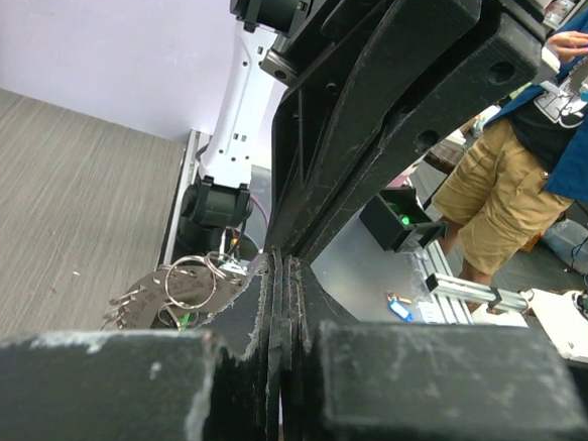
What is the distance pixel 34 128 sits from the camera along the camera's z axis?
0.653 m

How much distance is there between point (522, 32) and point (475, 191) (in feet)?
4.467

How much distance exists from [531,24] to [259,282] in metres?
0.116

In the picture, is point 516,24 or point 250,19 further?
point 250,19

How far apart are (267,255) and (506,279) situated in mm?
2721

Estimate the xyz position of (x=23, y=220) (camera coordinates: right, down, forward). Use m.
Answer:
(-0.365, 0.000, 0.528)

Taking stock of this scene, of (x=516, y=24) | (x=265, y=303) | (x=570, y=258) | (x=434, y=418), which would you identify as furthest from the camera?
(x=570, y=258)

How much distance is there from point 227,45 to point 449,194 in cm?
104.7

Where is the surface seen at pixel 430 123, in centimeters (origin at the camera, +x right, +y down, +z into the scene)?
(4.8, -3.4, 13.9)

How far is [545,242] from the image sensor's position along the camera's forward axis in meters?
3.065

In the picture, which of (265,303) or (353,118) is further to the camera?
(353,118)

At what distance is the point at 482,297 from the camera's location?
79.9cm

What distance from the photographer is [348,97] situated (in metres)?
0.134

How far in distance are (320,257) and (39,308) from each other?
0.431m

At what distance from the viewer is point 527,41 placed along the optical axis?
12.2 cm

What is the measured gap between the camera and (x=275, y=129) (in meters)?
0.186

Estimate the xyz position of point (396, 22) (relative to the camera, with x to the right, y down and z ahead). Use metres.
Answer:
(0.031, -0.059, 0.116)

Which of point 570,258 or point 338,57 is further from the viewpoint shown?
point 570,258

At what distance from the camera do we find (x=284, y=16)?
0.424 m

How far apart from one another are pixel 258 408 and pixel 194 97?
2.536 feet

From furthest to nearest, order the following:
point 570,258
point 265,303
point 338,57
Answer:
point 570,258, point 338,57, point 265,303

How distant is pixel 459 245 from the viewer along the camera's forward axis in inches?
57.97

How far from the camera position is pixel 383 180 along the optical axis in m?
0.151
